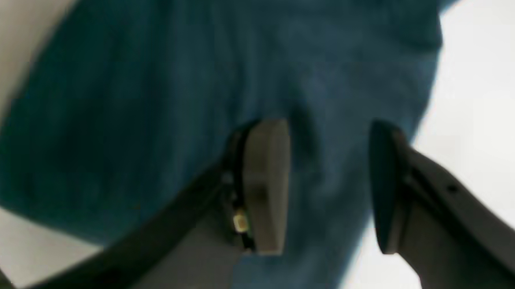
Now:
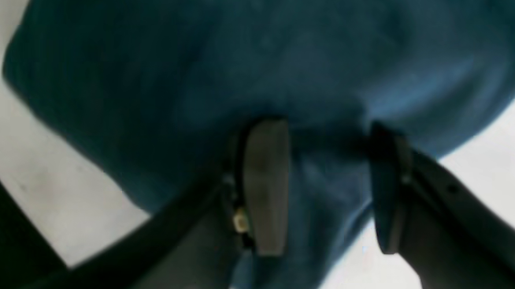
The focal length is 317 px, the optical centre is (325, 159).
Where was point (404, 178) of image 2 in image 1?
on the gripper
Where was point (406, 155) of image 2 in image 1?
on the gripper
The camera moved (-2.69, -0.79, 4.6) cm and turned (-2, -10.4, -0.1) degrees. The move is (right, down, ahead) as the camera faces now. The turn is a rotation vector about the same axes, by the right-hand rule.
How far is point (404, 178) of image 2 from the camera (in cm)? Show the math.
Match in image 1: it moves with the camera, so can't triangulate
Depth by eye ≈ 8.6 cm
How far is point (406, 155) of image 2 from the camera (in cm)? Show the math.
Match in image 1: it moves with the camera, so can't triangulate
Depth by eye ≈ 9.3 cm
